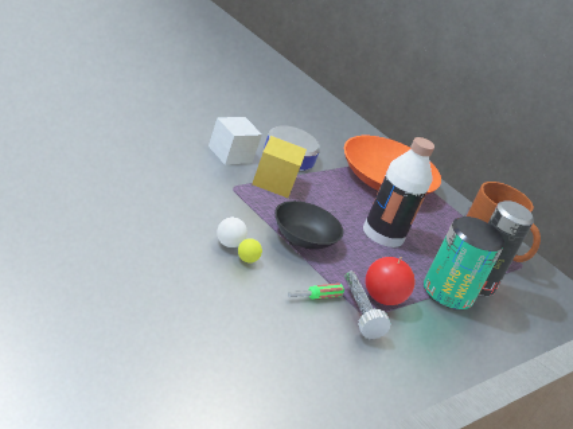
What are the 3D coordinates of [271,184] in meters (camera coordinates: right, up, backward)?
(-0.023, 0.043, -1.441)

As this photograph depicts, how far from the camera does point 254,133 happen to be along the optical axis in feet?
4.839

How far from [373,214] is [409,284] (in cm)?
17.5

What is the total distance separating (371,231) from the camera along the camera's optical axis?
142.2cm

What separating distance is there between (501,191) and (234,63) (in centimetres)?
56.7

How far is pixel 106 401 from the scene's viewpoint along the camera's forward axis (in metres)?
1.001

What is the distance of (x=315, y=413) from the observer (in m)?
1.086

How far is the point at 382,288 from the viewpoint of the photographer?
49.80 inches

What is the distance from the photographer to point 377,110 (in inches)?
80.84

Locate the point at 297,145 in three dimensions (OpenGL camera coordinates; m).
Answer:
(0.017, 0.102, -1.467)

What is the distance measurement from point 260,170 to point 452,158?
24.48 inches

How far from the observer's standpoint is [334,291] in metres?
1.267

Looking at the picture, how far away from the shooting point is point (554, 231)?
70.82 inches

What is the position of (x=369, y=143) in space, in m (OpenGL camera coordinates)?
(0.136, 0.118, -1.627)

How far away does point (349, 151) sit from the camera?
1584mm

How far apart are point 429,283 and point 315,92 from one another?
1.874 feet
